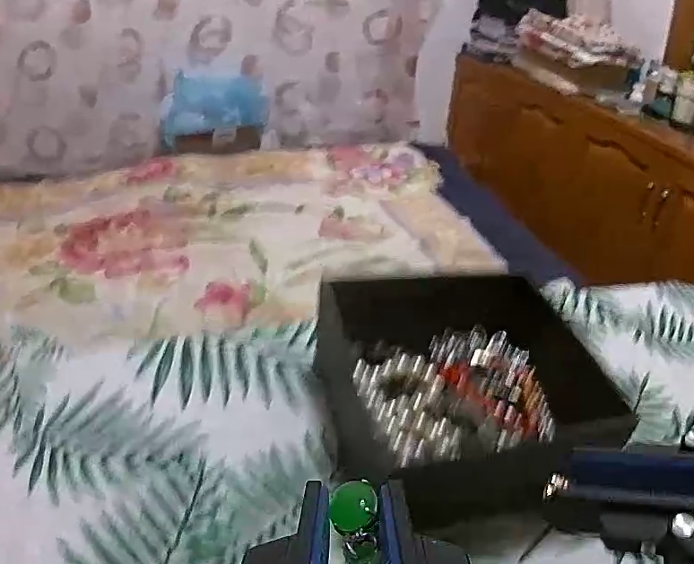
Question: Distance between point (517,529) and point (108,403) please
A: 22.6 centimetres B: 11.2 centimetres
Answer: A

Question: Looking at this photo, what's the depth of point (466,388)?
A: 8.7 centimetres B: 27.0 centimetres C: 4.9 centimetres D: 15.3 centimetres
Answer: B

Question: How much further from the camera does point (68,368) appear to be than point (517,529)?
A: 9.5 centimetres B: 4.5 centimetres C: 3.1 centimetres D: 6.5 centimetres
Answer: D

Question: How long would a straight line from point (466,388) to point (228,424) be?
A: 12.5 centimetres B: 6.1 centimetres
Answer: A

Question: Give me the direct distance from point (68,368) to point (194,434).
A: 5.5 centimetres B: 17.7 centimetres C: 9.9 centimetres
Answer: C

